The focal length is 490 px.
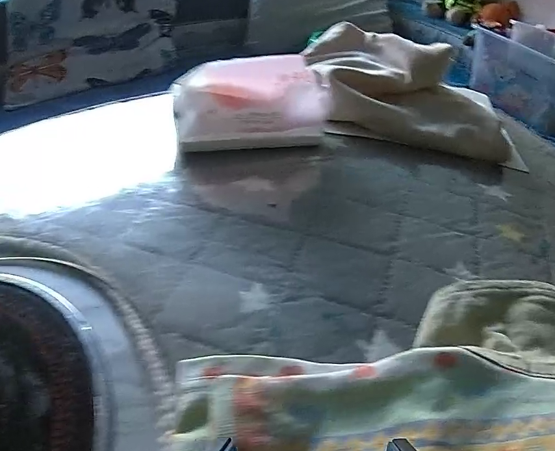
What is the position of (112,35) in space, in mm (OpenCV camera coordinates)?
(-572, -686, 1534)

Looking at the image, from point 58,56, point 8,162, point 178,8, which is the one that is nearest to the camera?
point 8,162

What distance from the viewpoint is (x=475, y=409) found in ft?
0.575

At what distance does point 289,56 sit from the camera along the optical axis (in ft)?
1.253

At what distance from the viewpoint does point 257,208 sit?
13.14 inches

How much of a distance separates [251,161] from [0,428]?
0.883ft

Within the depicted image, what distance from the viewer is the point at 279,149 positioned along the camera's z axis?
406mm

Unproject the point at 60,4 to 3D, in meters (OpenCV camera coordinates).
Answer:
(-0.744, -0.800, 1.434)

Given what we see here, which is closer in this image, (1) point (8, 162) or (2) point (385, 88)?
(1) point (8, 162)

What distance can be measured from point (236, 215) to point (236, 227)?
0.53 inches

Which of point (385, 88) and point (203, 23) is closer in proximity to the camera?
point (385, 88)

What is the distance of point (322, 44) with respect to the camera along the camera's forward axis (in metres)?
0.516

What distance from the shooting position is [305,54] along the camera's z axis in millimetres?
511

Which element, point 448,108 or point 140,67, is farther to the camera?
point 140,67

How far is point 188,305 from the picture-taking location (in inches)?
9.99

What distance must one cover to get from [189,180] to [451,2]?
1.840 m

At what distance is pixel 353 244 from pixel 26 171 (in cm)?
28.2

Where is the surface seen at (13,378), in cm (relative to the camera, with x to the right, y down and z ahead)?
(-13.6, 7.0, 21.1)

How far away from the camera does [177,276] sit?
0.897 feet

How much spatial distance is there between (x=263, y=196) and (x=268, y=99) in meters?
0.094

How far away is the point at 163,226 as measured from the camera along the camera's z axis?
1.028ft

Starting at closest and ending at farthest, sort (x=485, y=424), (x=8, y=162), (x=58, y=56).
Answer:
(x=485, y=424) → (x=8, y=162) → (x=58, y=56)

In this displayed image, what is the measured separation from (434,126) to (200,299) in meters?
0.290
